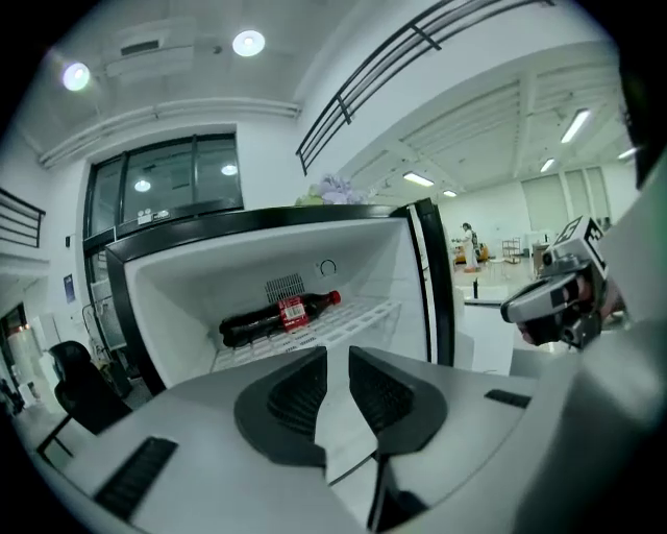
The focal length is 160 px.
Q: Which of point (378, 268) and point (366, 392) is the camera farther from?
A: point (378, 268)
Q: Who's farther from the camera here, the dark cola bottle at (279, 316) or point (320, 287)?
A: point (320, 287)
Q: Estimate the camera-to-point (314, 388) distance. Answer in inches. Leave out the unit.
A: 3.5
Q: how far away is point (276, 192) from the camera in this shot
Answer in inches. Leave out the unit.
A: 114.8
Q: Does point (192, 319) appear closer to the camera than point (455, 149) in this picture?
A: Yes.
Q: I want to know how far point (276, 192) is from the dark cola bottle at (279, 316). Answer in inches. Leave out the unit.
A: 130.0
